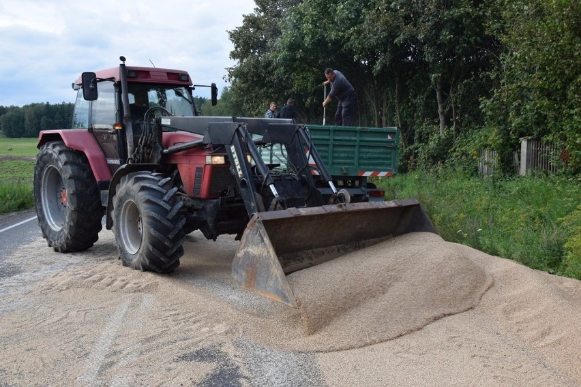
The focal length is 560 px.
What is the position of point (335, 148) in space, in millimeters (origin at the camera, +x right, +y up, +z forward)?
(806, 806, 10109)

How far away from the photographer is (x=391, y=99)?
18344 mm

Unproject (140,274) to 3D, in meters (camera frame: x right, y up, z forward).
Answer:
(-1.61, -0.88, 6.04)

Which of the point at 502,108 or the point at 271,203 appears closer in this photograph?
the point at 271,203

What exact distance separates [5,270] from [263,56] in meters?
20.2

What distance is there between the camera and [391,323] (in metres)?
4.43

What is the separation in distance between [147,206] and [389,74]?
1316 centimetres

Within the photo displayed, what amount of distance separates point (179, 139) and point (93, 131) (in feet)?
5.45

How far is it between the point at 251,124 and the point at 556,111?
6680 mm

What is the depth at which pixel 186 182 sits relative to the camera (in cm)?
651

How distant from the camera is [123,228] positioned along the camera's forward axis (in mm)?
6629

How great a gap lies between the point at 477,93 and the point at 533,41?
3949mm

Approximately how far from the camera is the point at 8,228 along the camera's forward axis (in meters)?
10.5

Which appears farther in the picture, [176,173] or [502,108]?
[502,108]

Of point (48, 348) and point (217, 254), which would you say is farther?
point (217, 254)

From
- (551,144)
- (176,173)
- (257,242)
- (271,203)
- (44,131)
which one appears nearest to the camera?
(257,242)

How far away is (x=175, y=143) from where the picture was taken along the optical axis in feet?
22.5

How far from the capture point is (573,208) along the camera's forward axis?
7.96m

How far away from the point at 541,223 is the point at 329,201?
3.58 meters

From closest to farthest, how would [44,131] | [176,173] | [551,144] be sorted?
[176,173]
[44,131]
[551,144]

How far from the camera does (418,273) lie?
511 cm

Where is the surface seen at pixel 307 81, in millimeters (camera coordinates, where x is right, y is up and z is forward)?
(645, 4328, 21625)

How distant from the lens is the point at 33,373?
379 centimetres
